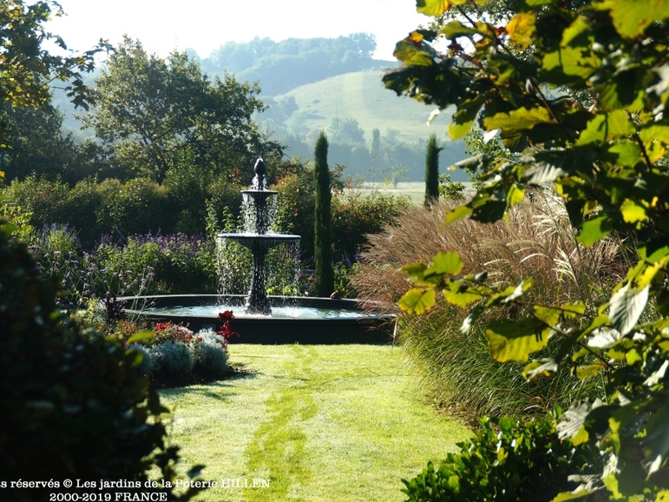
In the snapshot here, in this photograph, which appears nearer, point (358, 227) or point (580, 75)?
point (580, 75)

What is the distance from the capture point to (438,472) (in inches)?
117

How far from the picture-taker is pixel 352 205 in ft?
63.4

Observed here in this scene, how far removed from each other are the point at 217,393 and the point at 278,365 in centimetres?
171

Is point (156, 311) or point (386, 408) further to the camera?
point (156, 311)

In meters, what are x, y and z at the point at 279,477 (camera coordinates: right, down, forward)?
(-0.33, 1.38, 4.31)

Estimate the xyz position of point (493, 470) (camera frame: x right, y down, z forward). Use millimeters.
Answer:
(644, 889, 2896)

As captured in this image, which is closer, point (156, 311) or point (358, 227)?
point (156, 311)

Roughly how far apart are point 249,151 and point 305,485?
29735 mm

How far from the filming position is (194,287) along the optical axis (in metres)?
15.5

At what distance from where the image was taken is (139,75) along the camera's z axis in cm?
3454

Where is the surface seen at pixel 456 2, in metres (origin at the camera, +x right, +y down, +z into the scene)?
(0.30, -0.61, 1.76)

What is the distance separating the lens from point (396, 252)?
7.98 metres

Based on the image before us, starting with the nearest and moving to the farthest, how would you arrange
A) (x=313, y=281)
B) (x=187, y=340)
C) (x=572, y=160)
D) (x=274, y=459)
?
1. (x=572, y=160)
2. (x=274, y=459)
3. (x=187, y=340)
4. (x=313, y=281)

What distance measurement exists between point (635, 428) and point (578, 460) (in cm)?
148

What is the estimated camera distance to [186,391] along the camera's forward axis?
6.81m

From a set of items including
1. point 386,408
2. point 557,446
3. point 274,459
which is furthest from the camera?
point 386,408

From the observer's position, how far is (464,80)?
5.65 feet

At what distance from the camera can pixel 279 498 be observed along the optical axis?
394 centimetres

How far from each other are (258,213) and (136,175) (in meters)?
21.4

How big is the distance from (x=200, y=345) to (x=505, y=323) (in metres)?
6.27

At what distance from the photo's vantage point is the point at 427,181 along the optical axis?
17.1 m

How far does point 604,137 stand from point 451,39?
553mm
